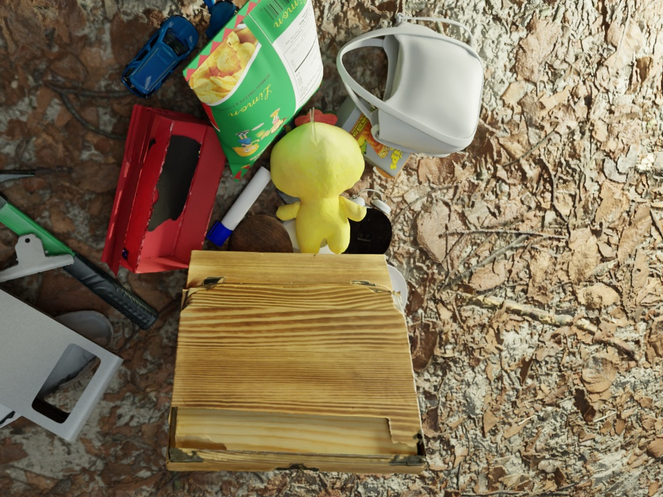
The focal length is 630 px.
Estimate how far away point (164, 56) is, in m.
0.811
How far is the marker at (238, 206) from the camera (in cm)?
94.1
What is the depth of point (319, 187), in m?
0.855
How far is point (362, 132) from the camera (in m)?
0.931
